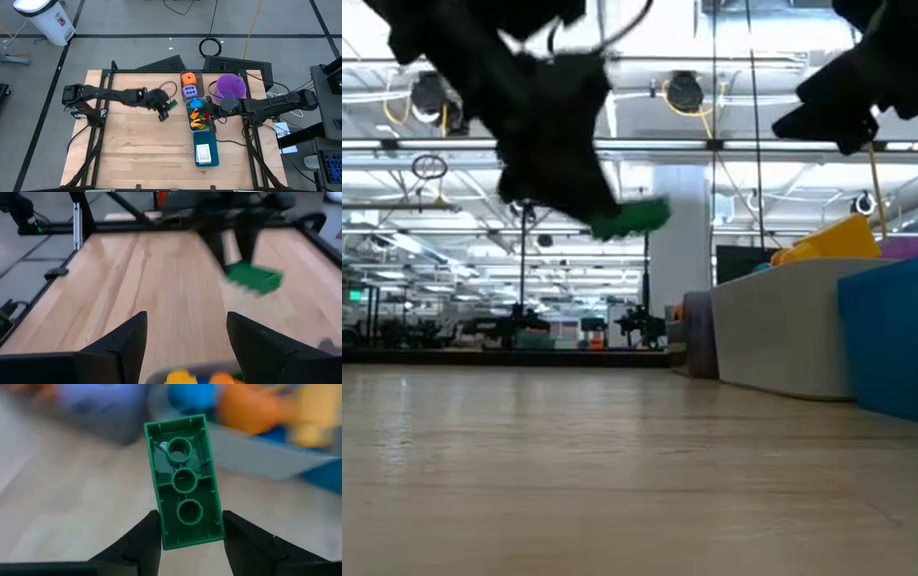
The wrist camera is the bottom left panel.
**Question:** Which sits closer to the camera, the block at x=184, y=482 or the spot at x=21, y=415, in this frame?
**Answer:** the block at x=184, y=482

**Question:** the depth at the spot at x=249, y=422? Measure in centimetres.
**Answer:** 20.9 centimetres

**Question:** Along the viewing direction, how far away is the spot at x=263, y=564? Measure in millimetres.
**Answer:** 64 millimetres

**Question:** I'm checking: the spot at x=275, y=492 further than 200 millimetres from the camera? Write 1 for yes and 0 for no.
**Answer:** 1

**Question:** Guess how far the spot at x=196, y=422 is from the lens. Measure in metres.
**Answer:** 0.109 metres

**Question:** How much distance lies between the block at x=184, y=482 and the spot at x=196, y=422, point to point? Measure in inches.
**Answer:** 1.3 inches

